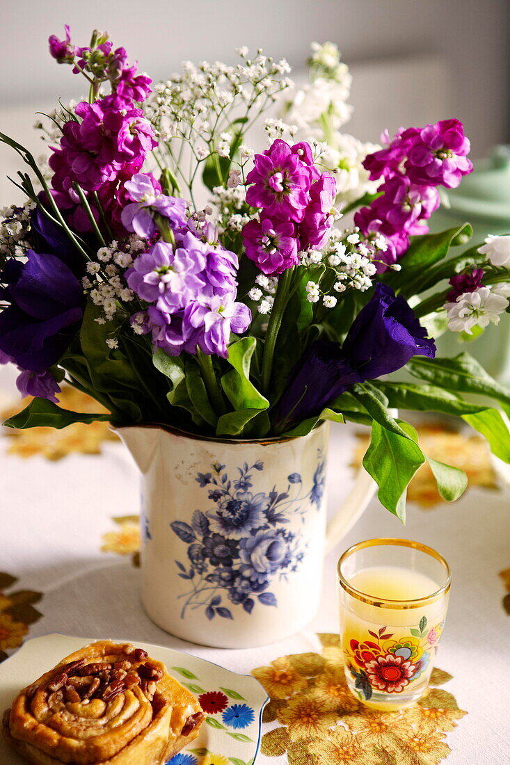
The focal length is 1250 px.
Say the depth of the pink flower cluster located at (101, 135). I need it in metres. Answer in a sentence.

The range from the camera to the pink flower cluster located at (101, 135) is 0.69 m.

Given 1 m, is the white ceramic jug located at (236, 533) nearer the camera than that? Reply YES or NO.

YES.

